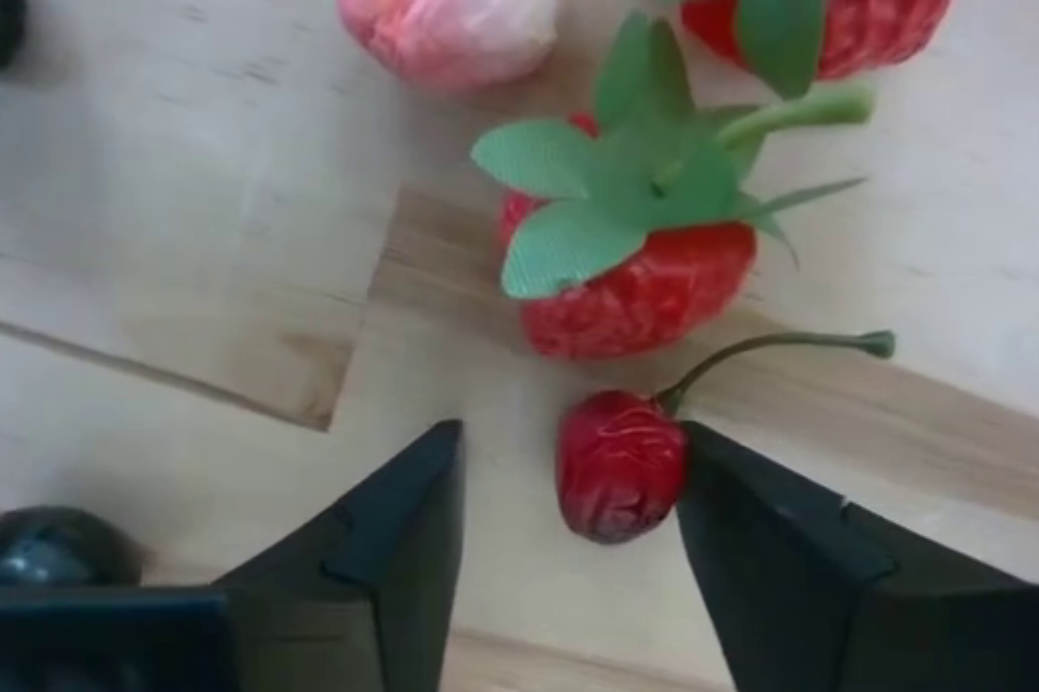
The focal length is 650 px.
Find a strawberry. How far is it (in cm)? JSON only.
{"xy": [639, 280], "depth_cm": 6.9}
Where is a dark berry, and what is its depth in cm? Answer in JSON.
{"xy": [48, 549], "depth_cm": 10.0}
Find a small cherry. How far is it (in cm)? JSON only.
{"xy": [619, 465], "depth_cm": 9.6}
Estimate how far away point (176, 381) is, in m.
0.11
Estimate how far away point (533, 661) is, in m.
0.13
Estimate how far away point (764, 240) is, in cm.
10.0
